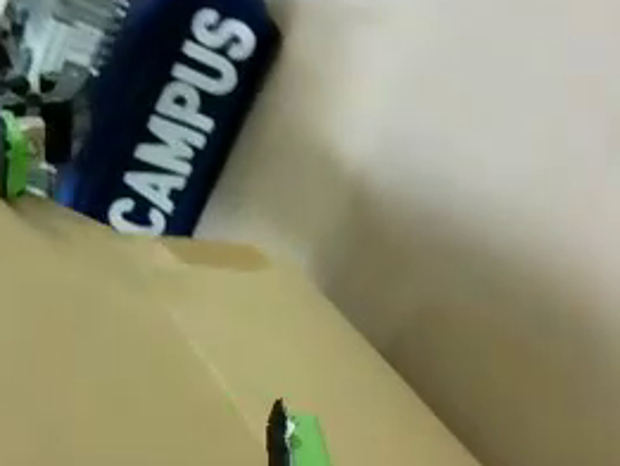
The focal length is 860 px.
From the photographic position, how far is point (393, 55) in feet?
1.37

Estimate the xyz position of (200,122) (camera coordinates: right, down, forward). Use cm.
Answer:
(-6.6, -6.7, 52.0)

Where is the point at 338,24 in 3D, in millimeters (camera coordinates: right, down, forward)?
(18, -115, 472)

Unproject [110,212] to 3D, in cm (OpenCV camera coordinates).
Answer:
(-12.4, -1.3, 53.2)

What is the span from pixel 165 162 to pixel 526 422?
31.1cm

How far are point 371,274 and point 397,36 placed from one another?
0.389 ft

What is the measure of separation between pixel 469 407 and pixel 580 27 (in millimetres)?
146

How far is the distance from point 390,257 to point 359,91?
0.10m

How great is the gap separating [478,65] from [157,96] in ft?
0.72

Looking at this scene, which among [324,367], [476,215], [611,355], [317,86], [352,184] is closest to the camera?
[611,355]

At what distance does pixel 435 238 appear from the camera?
13.97 inches

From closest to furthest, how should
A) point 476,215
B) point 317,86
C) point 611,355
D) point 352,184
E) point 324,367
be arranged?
point 611,355, point 324,367, point 476,215, point 352,184, point 317,86

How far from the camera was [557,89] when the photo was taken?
315mm

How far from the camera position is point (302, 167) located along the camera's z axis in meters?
0.47

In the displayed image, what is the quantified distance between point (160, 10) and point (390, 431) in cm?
31.1

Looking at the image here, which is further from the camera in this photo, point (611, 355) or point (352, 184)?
point (352, 184)

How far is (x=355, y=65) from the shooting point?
0.45 m

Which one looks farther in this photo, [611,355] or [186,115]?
[186,115]

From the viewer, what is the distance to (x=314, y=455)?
156 mm

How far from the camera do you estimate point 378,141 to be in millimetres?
410

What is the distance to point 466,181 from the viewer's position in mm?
348

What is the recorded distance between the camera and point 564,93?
0.31 meters

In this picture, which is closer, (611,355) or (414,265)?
(611,355)
